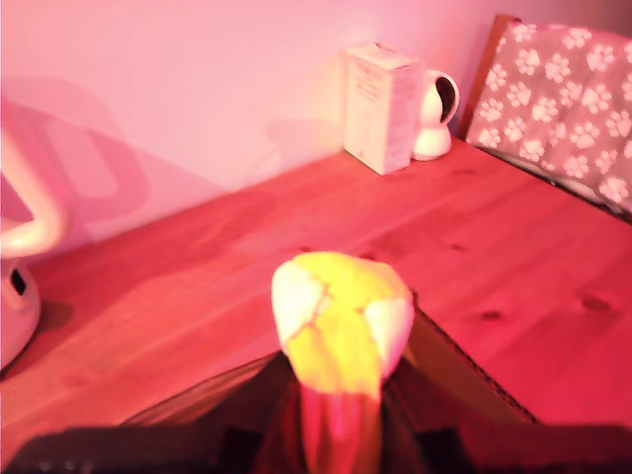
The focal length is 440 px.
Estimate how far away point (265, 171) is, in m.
0.61
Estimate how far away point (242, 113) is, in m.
0.54
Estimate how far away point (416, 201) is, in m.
0.58
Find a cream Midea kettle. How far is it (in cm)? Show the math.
Location: (439, 91)
Endpoints: (432, 158), (443, 72)
Apparent span = sqrt((443 - 432)^2 + (158 - 72)^2) = 87 px
Physical span: about 11.4 cm
Distance = focal length * physical span / apparent span = 440 * 11.4 / 87 = 57.7 cm
